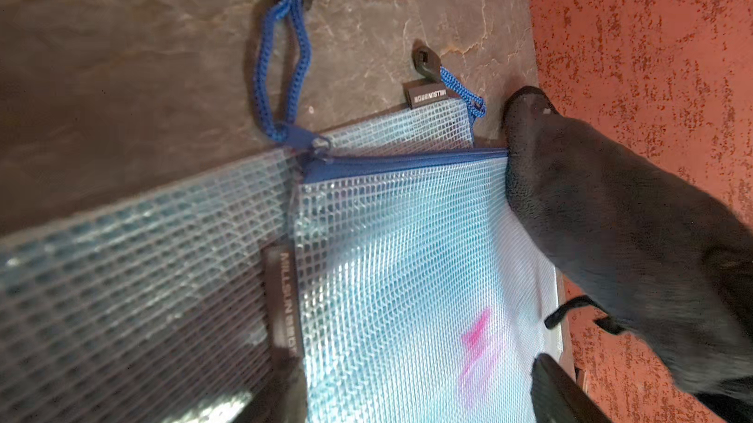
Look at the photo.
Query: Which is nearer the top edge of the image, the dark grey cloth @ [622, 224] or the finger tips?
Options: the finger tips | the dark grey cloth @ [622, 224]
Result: the dark grey cloth @ [622, 224]
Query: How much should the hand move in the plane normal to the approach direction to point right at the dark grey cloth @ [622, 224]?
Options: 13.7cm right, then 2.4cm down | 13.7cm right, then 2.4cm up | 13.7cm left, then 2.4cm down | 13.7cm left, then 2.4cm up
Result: 13.7cm right, then 2.4cm down
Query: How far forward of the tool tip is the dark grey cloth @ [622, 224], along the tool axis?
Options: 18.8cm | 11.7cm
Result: 11.7cm
